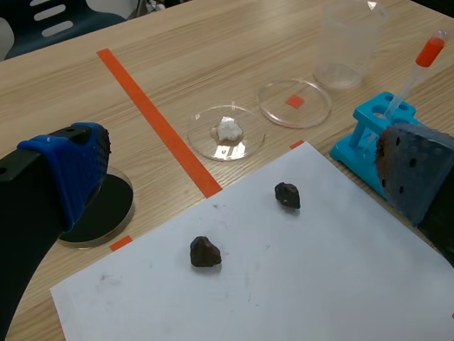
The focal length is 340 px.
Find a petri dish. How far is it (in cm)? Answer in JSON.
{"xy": [293, 102], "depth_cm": 44.2}
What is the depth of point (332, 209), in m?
0.333
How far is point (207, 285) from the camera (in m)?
0.285
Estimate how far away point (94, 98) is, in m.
0.455
